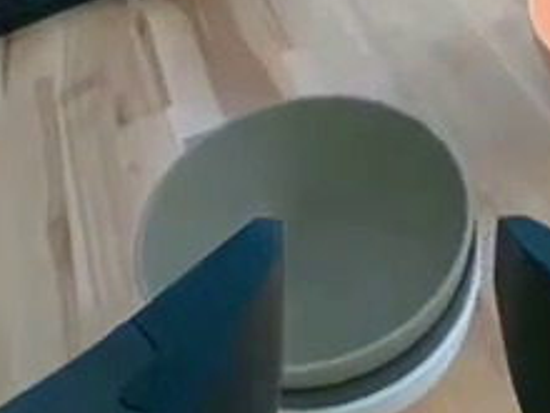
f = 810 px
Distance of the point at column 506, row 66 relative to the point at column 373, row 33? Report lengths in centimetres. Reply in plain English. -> That's roughly 10.7 centimetres.
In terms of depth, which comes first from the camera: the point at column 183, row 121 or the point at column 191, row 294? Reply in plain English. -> The point at column 191, row 294 is the nearer one.
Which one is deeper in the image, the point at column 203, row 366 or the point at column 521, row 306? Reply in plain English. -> Farther: the point at column 521, row 306
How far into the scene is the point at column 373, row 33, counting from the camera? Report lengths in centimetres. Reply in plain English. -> About 59.6 centimetres from the camera.
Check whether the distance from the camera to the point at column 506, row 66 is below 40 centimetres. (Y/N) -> N.
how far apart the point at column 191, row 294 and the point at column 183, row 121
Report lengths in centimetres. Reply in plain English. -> Just about 51.9 centimetres.
